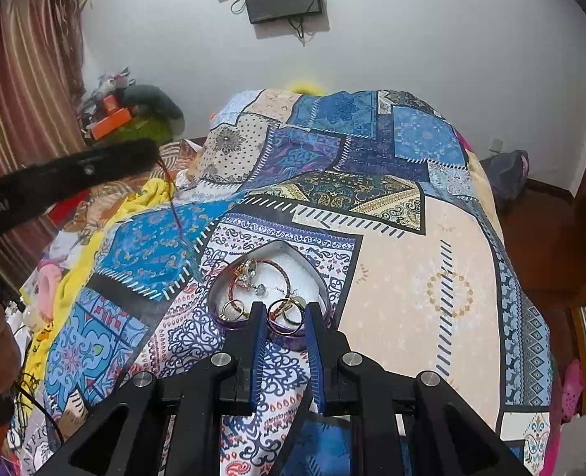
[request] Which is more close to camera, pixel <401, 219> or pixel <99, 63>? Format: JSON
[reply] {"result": "pixel <401, 219>"}
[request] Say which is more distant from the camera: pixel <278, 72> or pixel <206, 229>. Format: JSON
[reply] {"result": "pixel <278, 72>"}
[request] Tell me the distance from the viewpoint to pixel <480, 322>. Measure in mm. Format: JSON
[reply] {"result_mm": 186}
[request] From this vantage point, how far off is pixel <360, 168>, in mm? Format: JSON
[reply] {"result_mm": 539}
